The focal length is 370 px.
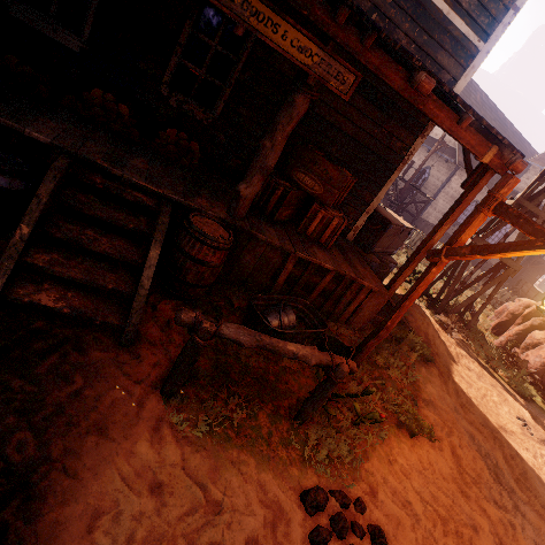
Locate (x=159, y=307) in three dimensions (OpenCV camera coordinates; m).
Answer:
(-1.35, 0.42, 4.42)

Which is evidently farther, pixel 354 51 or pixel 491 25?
pixel 491 25

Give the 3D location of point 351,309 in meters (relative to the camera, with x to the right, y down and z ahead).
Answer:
(1.39, 0.67, 6.42)

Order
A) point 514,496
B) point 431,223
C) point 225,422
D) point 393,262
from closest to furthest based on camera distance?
point 225,422 < point 514,496 < point 393,262 < point 431,223

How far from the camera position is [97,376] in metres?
3.25

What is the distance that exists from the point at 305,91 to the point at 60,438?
421 cm

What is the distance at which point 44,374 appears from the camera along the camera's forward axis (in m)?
3.01

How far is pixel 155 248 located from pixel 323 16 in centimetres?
300

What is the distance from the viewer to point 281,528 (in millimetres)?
2967

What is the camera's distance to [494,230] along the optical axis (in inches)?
386

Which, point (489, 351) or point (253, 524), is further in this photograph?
point (489, 351)

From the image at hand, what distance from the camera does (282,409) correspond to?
4.11 m

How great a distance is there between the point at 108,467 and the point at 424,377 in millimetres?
5817

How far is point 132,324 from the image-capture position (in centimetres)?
363

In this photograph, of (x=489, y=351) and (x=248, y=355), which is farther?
(x=489, y=351)

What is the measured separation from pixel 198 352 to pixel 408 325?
556cm

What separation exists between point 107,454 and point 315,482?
1938 millimetres

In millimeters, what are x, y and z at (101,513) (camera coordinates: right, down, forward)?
(-1129, 1599, 2436)

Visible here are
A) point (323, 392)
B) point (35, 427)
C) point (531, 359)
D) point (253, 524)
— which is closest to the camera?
point (35, 427)

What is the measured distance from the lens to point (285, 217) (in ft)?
21.0

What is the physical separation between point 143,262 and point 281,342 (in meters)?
1.79

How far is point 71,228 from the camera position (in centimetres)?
391

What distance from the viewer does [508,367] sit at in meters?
10.1
